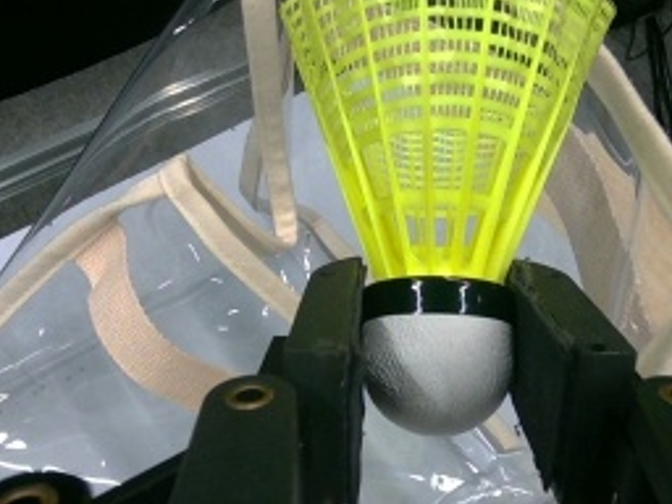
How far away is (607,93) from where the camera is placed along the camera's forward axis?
14.0 centimetres

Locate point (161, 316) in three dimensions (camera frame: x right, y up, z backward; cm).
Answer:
(-9.4, -3.5, -31.7)

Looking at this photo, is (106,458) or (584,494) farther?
(106,458)

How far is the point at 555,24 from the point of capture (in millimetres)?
74

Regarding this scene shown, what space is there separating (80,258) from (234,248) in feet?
0.217

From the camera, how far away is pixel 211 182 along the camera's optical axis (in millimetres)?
222

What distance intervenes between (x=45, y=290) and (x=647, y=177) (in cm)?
28.3

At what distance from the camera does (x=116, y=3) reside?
1062mm

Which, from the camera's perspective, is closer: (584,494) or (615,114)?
(584,494)

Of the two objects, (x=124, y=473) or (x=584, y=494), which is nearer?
(x=584, y=494)

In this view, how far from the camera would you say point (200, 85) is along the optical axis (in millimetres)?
219

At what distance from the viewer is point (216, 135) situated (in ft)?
0.791

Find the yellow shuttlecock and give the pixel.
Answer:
[442, 127]

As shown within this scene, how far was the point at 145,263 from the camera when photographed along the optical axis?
0.226 metres

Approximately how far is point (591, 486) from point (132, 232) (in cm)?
19.0

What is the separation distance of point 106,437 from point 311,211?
0.526ft

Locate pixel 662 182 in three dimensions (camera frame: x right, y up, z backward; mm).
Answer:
(71, 15, -119)

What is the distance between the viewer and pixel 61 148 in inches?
48.43
